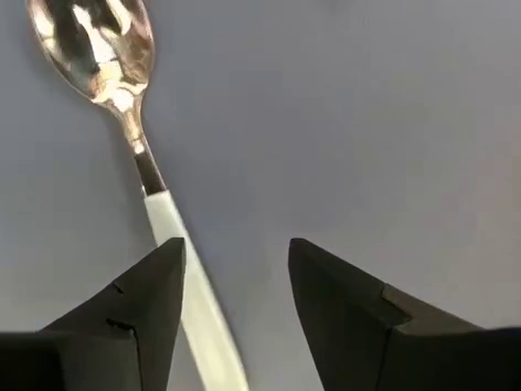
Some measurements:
Relative to my fingertips, how far to the side is the pale blue-handled spoon at pixel (148, 188)?
[A] 2.8 centimetres right
[B] 2.8 centimetres left
Answer: [B]
In the end effector frame, what up/down move lines me up with the pale blue-handled spoon at pixel (148, 188)?
[A] 2.2 centimetres up
[B] 2.2 centimetres down
Answer: [A]
